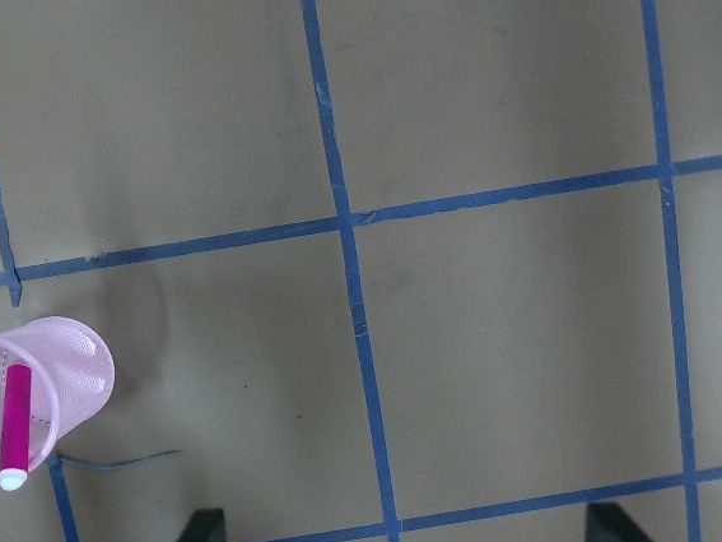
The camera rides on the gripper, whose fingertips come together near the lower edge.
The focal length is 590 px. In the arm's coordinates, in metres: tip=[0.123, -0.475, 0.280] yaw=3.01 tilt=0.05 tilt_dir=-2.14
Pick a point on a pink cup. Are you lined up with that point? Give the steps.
Pink cup: at (68, 357)
Spot straight below the gripper: (366, 358)
Gap right in the image ~ -0.196 m
Gap up in the image ~ 0.014 m
Image right, in the arm's axes = (cos(yaw), sin(yaw)) = (cos(3.01), sin(3.01)) = (-0.991, 0.131)
Image up, in the arm's axes = (-sin(yaw), cos(yaw)) = (-0.131, -0.991)
Move = gap right * image right + gap up * image up = -0.196 * (-0.991, 0.131) + 0.014 * (-0.131, -0.991) = (0.192, -0.040) m
New position = tip + move = (0.123, -0.475) + (0.192, -0.040) = (0.315, -0.515) m
Length of the move = sqrt(0.192**2 + (-0.040)**2) = 0.196 m
Lined up (within 0.02 m)? 0.196 >= 0.02, so no
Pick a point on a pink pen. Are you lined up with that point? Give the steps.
Pink pen: at (14, 449)
Spot straight below the gripper: (366, 358)
Gap right in the image ~ -0.210 m
Gap up in the image ~ -0.034 m
Image right, in the arm's axes = (cos(yaw), sin(yaw)) = (cos(3.01), sin(3.01)) = (-0.991, 0.131)
Image up, in the arm's axes = (-sin(yaw), cos(yaw)) = (-0.131, -0.991)
Move = gap right * image right + gap up * image up = -0.210 * (-0.991, 0.131) + (-0.034) * (-0.131, -0.991) = (0.213, 0.006) m
New position = tip + move = (0.123, -0.475) + (0.213, 0.006) = (0.336, -0.469) m
Length of the move = sqrt(0.213**2 + 0.006**2) = 0.213 m
Lined up (within 0.02 m)? 0.213 >= 0.02, so no
